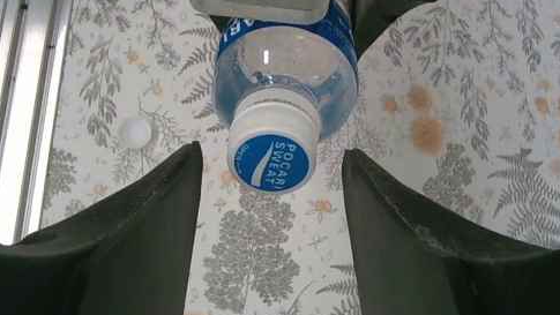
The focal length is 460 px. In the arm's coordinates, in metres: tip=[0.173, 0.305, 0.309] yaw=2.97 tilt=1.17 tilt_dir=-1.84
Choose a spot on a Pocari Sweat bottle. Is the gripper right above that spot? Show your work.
Pocari Sweat bottle: at (286, 73)
Where the gripper would land: (271, 158)
Offset right in the image ~ 0.008 m
Offset up in the image ~ 0.034 m
Image right, in the arm's axes = (cos(yaw), sin(yaw)) = (cos(2.97), sin(2.97)) = (-0.985, 0.171)
Image up, in the arm's axes = (-sin(yaw), cos(yaw)) = (-0.171, -0.985)
Move = offset right * image right + offset up * image up = 0.008 * (-0.985, 0.171) + 0.034 * (-0.171, -0.985) = (-0.014, -0.032) m
New position = tip + move = (0.173, 0.305) + (-0.014, -0.032) = (0.159, 0.273) m
Length of the move = sqrt((-0.014)**2 + (-0.032)**2) = 0.035 m
Lined up (within 0.02 m)? 0.035 >= 0.02, so no
